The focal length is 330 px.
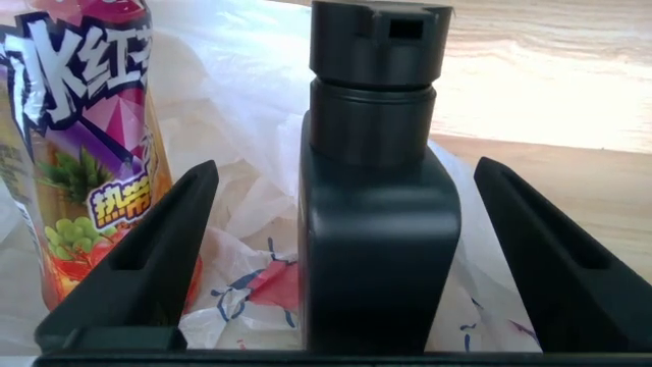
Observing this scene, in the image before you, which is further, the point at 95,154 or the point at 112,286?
the point at 95,154

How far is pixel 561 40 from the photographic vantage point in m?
0.279

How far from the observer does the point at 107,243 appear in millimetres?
104

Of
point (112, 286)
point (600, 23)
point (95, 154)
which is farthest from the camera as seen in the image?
point (600, 23)

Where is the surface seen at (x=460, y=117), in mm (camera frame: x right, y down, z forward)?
(135, -63, 327)

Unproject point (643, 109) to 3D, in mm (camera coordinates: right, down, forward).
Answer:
(292, -66, 299)

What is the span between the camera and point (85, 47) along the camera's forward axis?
82 mm

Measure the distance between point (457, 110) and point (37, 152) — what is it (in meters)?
0.320

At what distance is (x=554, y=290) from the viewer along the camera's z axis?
3.18 inches

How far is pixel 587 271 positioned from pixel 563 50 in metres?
0.288

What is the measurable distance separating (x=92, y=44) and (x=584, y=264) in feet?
0.441

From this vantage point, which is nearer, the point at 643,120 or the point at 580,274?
the point at 580,274

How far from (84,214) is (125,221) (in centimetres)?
1.3

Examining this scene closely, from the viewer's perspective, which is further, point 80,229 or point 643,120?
point 643,120

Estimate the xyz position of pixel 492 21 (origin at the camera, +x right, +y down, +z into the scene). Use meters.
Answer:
(0.143, -0.135, 0.278)

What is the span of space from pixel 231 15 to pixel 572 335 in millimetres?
339

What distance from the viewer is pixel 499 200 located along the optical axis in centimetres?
10.7

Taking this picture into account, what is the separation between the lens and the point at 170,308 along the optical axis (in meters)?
0.080

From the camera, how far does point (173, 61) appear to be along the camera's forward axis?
0.338 m

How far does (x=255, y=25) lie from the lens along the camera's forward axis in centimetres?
31.5

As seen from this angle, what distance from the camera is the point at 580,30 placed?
27.3cm

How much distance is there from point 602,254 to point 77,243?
5.54 inches

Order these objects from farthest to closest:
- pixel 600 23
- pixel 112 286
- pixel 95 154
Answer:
pixel 600 23 → pixel 95 154 → pixel 112 286
